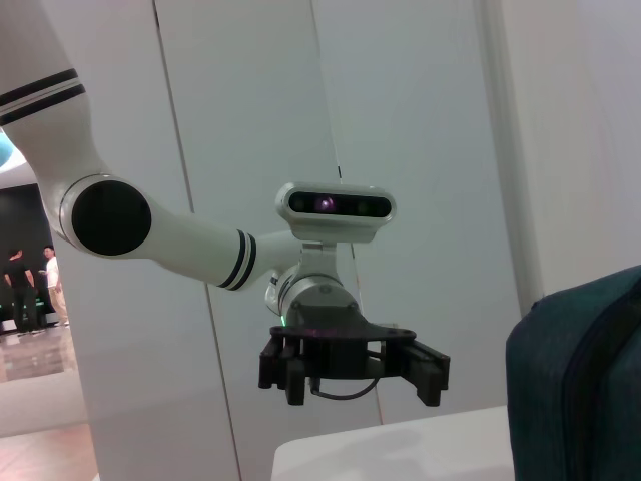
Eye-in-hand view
Query: From the camera's point of view, is the blue bag at (581, 381) more than 50 centimetres away?
Result: no
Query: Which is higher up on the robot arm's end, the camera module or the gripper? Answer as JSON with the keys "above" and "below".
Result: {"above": "camera module", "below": "gripper"}
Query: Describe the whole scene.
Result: A white robot arm with dark bands reaches in from the left, carrying a camera and a dark gripper at its end. Behind it are pale wall panels, and a dark blue fabric item rests at the right near a white surface. At the far left, people are standing in the background on a shiny floor.
Query: Is the point at (553, 281) nearer than 100 centimetres to the camera or not?
Result: no
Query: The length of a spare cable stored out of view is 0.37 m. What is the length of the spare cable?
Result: 0.37 m
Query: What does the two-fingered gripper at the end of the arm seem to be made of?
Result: It seems to be made of black plastic or dark-coated metal.
